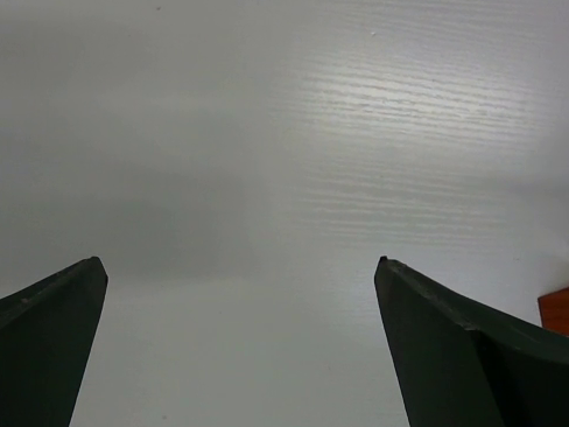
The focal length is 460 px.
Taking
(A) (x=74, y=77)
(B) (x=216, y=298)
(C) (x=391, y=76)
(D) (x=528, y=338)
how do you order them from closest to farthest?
1. (D) (x=528, y=338)
2. (A) (x=74, y=77)
3. (C) (x=391, y=76)
4. (B) (x=216, y=298)

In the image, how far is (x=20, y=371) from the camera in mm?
94

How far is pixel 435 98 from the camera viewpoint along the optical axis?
26.7cm

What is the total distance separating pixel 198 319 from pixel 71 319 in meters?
0.170

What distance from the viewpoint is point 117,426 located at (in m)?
0.298

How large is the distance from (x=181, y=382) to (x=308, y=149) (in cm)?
17.1

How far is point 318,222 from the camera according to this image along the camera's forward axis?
278 mm

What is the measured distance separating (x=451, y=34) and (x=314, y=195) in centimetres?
11.8

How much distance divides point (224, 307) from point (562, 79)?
24.3cm

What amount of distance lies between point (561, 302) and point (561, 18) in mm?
176

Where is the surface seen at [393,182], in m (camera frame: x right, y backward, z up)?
(0.065, -0.277, 0.019)

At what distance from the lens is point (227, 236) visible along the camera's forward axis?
27.3 centimetres

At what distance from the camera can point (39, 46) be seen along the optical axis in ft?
0.763

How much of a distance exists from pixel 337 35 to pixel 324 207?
9.7 centimetres

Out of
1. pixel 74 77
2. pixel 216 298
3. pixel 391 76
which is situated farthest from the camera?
pixel 216 298

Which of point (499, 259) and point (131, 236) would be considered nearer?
point (131, 236)

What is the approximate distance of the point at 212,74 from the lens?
247 millimetres

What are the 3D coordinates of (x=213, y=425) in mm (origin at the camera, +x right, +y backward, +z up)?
(-48, -307, -144)

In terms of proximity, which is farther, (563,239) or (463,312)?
(563,239)

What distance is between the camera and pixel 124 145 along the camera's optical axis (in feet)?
0.825

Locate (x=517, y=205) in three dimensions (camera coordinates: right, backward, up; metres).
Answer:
(0.145, -0.292, 0.005)

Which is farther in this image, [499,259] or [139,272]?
[499,259]

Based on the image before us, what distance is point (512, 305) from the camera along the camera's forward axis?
1.021ft
